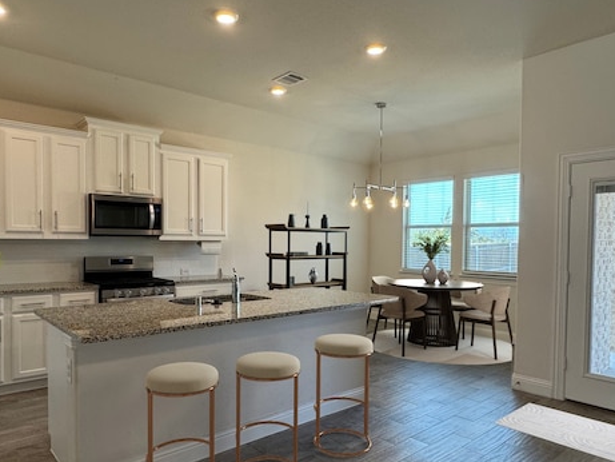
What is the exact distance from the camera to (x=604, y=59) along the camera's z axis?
384 cm

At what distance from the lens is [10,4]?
3.19m

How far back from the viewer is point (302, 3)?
3243 millimetres

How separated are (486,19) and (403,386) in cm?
317

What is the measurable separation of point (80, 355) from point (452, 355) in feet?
14.5

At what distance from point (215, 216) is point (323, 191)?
233 cm

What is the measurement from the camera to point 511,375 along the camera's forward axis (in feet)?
15.1

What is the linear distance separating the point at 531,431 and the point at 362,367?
1.37 metres

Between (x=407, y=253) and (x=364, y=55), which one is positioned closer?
(x=364, y=55)

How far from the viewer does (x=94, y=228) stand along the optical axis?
4589mm

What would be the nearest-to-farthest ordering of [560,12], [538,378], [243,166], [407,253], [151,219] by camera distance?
[560,12] → [538,378] → [151,219] → [243,166] → [407,253]

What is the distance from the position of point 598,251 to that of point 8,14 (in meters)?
4.96

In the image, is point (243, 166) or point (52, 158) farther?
point (243, 166)

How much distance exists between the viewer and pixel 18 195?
13.7ft

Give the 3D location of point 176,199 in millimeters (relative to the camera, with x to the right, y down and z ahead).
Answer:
(-1550, -362, 5325)

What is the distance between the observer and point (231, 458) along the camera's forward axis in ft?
9.25

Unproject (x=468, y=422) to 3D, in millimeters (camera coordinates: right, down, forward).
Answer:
(1244, 1484, 3461)

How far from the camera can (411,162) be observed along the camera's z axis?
7.72m

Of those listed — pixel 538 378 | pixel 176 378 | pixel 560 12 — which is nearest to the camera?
pixel 176 378

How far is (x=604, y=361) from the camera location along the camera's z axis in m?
3.83

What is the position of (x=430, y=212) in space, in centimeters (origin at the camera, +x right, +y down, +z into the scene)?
(198, -28, 747)

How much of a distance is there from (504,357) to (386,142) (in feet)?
12.3

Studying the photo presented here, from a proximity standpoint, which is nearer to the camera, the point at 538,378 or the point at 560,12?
the point at 560,12
